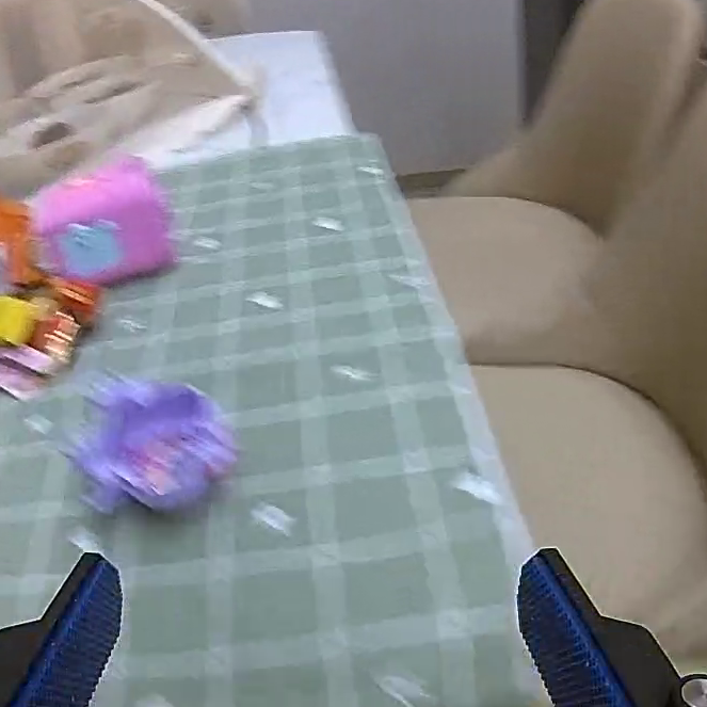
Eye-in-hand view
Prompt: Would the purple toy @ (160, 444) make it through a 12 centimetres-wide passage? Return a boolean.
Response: True

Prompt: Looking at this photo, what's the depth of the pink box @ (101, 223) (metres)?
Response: 0.453 metres.

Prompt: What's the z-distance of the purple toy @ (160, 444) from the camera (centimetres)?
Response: 32.1 centimetres.

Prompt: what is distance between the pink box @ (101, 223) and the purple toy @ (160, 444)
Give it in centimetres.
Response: 21.5 centimetres.

